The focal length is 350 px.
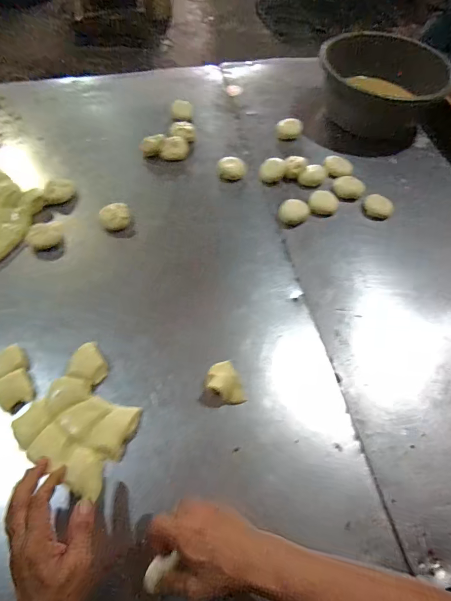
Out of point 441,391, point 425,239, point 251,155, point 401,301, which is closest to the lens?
point 441,391

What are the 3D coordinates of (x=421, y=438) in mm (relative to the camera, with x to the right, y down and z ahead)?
(272, 191, 485)

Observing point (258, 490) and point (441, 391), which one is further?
point (441, 391)

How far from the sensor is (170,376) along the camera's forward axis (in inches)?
20.59

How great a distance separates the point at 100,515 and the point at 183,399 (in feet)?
0.558

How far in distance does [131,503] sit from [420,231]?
680mm

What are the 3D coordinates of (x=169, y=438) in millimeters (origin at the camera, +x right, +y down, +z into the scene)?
(-76, 189, 480)

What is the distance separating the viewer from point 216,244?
2.188 ft

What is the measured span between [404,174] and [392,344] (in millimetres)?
408

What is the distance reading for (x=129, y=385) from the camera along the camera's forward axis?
1.688 feet

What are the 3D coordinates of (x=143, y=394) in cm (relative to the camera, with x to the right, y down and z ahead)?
(-11.9, 13.7, 50.8)

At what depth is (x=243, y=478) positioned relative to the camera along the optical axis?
46.4cm

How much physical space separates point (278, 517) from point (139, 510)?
0.174 meters

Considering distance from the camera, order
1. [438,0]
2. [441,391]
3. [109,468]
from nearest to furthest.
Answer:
[109,468], [441,391], [438,0]

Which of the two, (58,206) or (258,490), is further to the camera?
(58,206)

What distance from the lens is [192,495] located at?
0.448 metres

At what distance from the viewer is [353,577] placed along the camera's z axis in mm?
307

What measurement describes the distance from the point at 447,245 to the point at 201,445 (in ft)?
1.906

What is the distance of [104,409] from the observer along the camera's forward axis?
1.598 ft

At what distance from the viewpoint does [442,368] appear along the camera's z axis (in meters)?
0.536

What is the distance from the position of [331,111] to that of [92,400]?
31.32 inches

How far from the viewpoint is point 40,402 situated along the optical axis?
49.0 cm

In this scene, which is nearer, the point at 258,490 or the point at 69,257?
the point at 258,490
